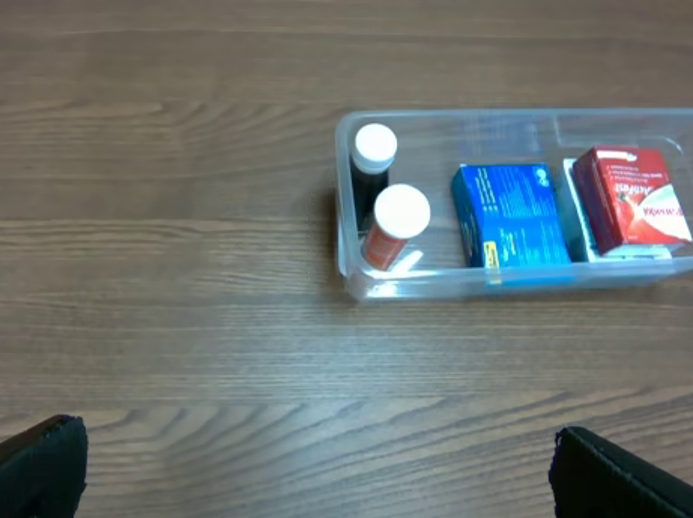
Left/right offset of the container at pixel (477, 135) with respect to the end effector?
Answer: right: 12.9 cm
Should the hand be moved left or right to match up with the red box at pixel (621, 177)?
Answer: right
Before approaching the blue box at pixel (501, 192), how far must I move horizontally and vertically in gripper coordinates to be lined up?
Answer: right: 15.9 cm / down: 5.3 cm
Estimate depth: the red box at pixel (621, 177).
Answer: 39.4 cm
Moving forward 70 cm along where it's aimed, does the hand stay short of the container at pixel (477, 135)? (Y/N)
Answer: N
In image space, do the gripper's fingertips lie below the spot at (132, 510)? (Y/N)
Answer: N
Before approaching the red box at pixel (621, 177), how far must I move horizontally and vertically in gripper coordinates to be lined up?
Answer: right: 24.6 cm / down: 3.2 cm
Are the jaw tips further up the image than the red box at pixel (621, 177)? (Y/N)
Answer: N
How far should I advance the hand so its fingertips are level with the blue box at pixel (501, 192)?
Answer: 34.1 cm
